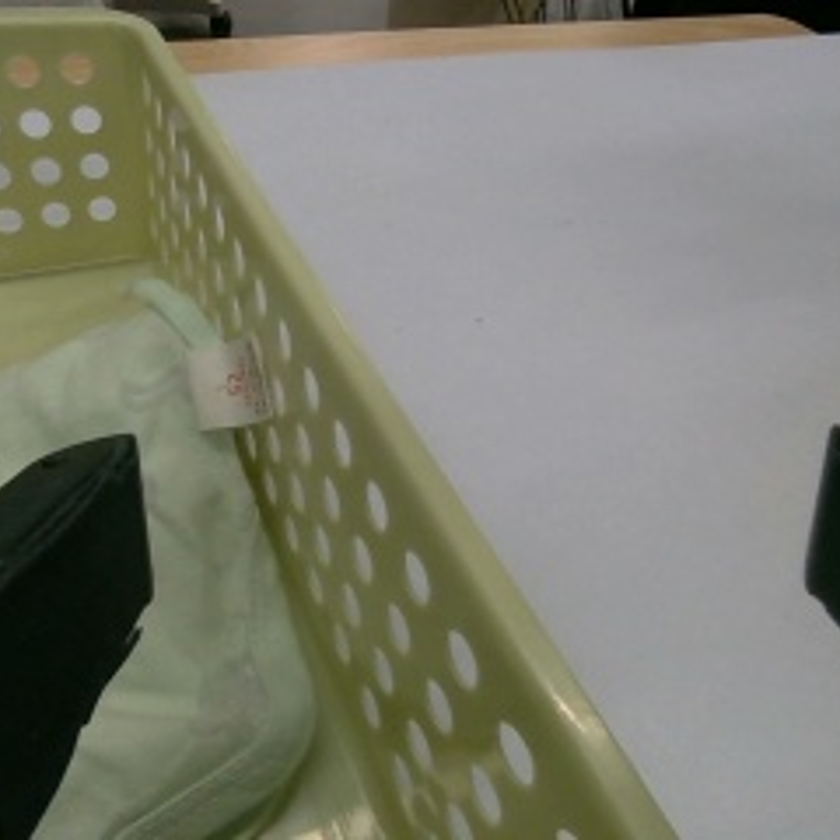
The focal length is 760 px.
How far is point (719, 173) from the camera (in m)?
0.39
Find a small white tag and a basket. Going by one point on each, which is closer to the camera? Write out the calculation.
Small white tag: pixel (232, 400), depth ≈ 18.1 cm
Basket: pixel (71, 187), depth ≈ 24.9 cm
Comparison: 18.1 < 24.9
Answer: small white tag
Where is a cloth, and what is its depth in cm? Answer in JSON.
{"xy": [194, 740], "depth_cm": 14.3}
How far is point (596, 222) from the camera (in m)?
0.34
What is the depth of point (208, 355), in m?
0.18
